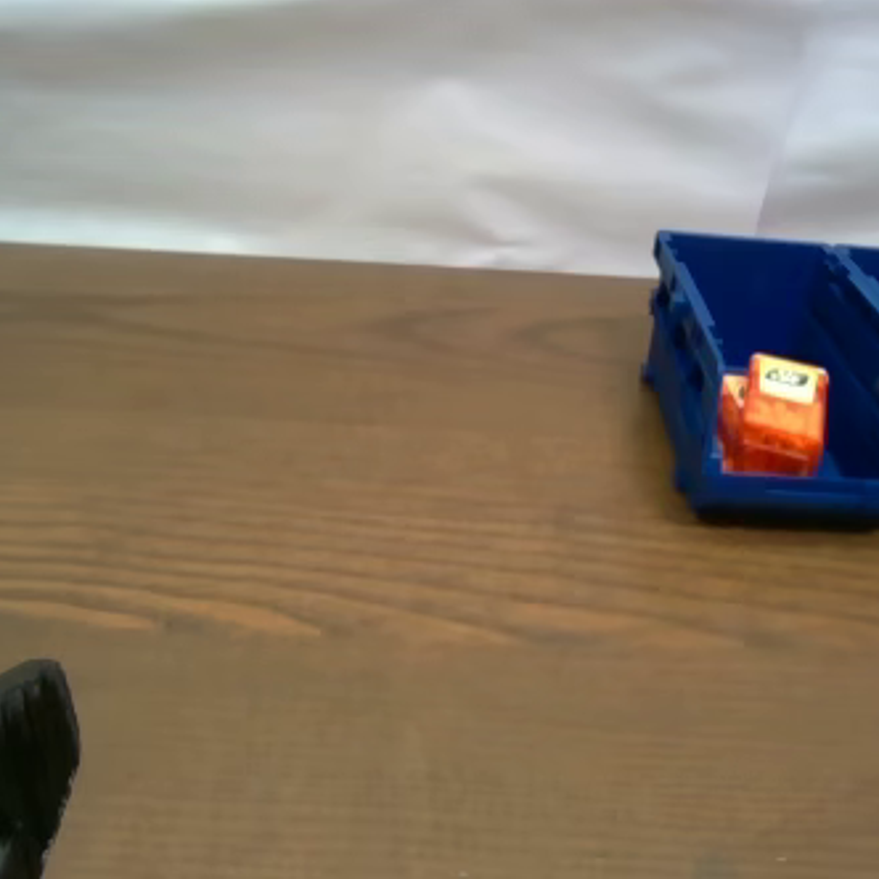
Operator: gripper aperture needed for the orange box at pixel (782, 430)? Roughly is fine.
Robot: 4 cm.
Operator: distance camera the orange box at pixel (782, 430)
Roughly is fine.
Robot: 39 cm.
